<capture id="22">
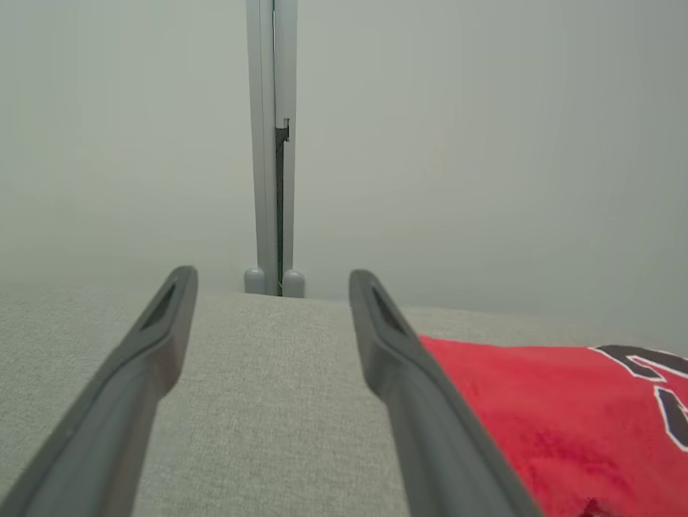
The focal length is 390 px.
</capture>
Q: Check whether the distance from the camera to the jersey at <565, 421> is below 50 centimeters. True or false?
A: true
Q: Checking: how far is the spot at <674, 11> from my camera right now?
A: 49.8 centimeters
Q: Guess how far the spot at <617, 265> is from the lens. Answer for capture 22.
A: 65.2 centimeters
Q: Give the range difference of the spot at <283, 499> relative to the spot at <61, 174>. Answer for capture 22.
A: -39.9 centimeters
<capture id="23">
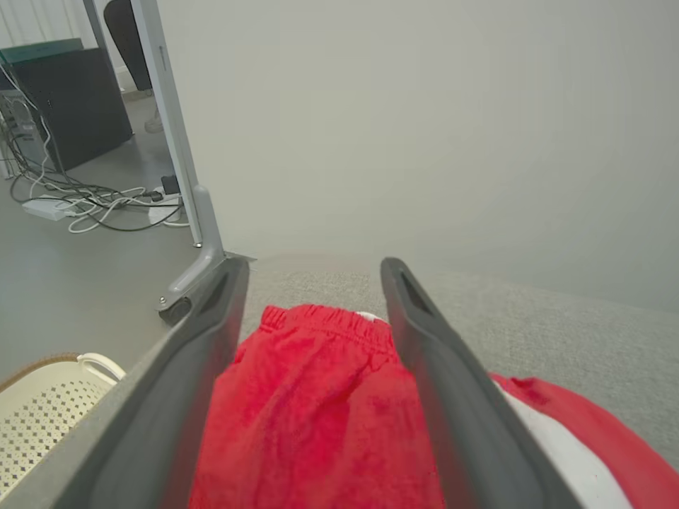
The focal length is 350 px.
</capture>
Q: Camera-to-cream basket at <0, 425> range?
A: 43.1 centimeters
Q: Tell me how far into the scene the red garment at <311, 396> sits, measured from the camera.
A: 14.3 centimeters
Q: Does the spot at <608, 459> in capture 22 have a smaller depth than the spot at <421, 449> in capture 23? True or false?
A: false
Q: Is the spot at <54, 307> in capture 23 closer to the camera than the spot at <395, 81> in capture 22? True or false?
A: false
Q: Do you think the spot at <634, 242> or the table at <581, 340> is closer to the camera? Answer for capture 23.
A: the table at <581, 340>
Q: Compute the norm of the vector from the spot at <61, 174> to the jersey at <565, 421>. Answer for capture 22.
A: 75.8 centimeters
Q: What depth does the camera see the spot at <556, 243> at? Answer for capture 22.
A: 63.9 centimeters
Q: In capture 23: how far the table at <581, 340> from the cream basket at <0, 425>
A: 67.0 centimeters
